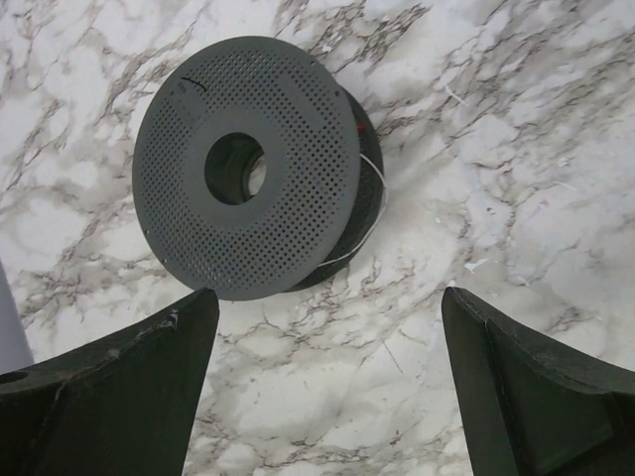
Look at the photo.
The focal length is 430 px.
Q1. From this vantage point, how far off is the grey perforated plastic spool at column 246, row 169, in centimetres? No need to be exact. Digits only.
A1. 39

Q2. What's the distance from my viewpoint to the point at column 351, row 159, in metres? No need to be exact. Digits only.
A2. 0.29

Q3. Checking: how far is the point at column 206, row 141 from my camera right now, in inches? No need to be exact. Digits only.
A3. 13

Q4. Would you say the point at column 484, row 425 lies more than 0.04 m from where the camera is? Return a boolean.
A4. True

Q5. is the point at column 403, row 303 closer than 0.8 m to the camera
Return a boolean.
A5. True

